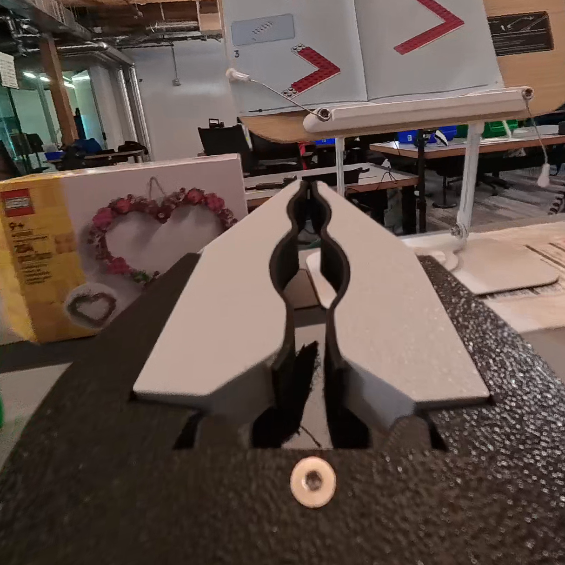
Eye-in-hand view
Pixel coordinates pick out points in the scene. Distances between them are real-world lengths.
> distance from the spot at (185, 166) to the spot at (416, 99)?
213 mm
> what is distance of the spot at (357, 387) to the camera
73 mm
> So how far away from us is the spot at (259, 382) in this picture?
73 mm
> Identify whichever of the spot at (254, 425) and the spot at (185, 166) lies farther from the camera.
the spot at (185, 166)
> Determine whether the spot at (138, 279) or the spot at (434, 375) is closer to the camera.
the spot at (434, 375)
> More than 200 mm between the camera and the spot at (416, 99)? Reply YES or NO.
YES
